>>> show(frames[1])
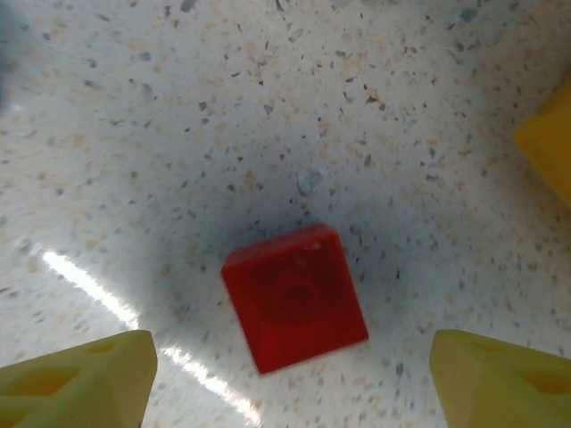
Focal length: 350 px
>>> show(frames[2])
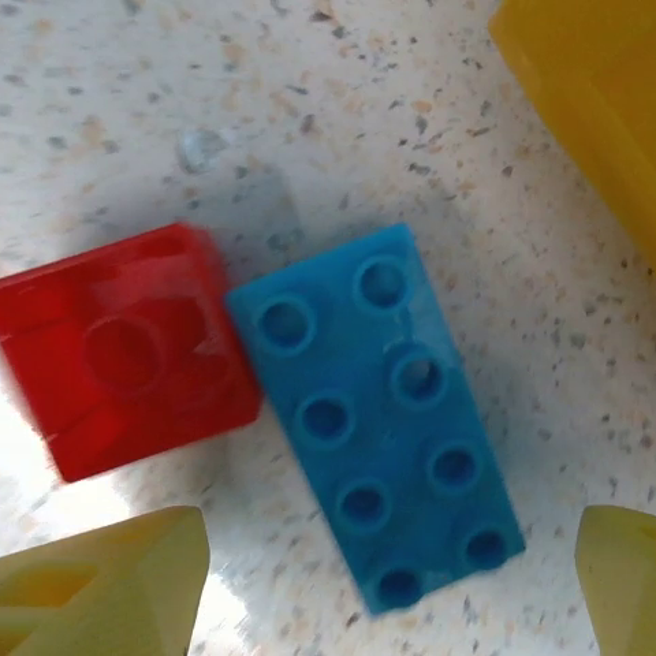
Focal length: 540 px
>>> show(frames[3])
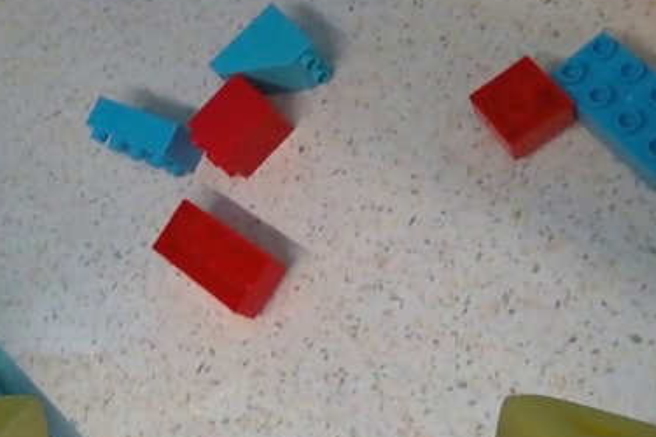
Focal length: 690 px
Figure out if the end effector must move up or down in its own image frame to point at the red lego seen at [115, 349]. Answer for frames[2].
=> Up.
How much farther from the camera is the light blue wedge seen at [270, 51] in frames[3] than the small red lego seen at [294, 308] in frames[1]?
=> 0.263 meters.
